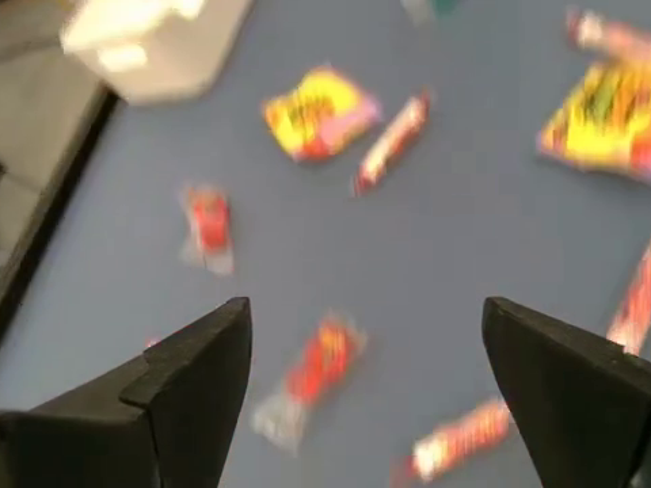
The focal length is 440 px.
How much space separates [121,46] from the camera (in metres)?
0.401

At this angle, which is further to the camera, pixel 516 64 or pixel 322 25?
pixel 322 25

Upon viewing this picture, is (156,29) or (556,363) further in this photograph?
(156,29)

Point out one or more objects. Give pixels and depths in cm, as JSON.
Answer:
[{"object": "stick", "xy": [467, 437], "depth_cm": 20.1}]

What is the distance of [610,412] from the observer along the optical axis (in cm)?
6.4

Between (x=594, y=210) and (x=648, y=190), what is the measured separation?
28 mm

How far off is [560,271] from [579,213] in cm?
3.7

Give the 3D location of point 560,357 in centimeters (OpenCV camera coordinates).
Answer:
(4.1, 2.0, 7.6)

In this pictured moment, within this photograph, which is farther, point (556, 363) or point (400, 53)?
point (400, 53)

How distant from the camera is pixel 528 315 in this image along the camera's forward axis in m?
0.091

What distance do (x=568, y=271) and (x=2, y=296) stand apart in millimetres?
440

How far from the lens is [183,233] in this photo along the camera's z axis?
13.89 inches

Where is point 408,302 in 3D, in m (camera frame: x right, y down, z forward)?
(0.048, 0.034, 0.252)

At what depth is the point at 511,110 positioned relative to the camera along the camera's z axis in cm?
28.8

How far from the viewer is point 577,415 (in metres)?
0.072

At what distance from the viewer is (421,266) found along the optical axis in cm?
26.0

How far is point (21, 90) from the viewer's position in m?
2.858

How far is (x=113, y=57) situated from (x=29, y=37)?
3.752m
